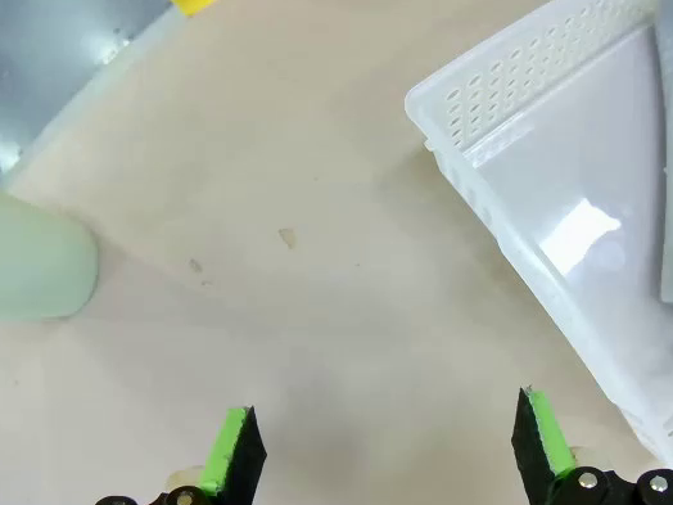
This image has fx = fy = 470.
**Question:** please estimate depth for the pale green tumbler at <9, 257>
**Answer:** I'd estimate 205 mm.

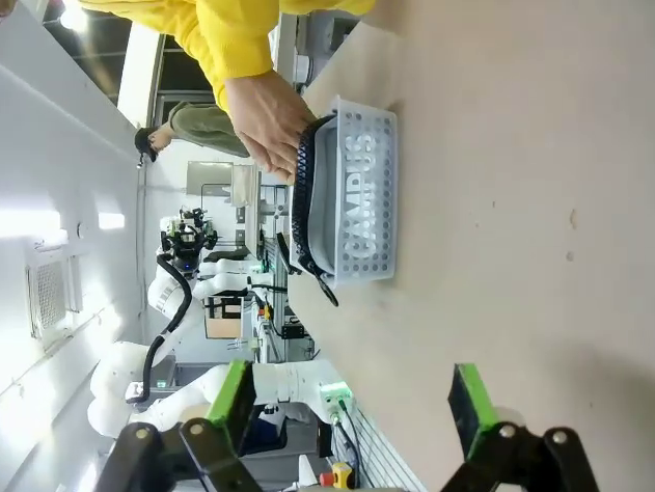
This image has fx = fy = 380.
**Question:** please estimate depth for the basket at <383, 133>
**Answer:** I'd estimate 420 mm.

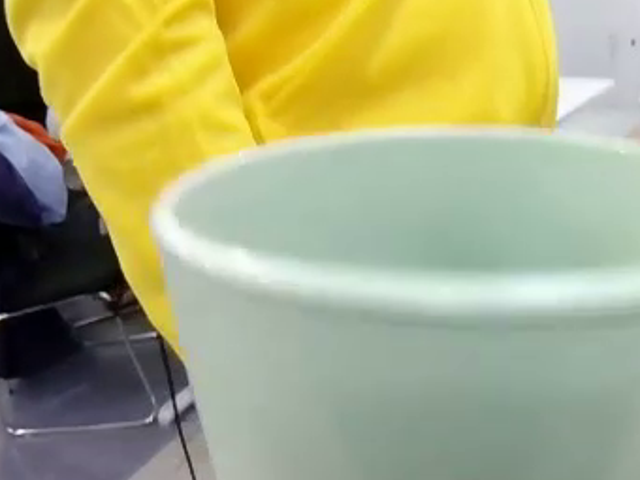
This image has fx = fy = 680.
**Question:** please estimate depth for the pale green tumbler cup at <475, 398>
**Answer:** I'd estimate 57 mm.

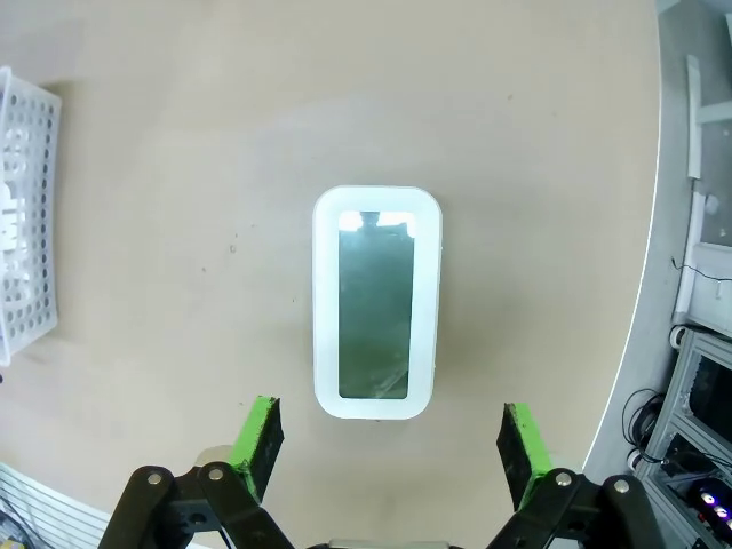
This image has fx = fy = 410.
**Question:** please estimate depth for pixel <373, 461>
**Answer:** I'd estimate 300 mm.

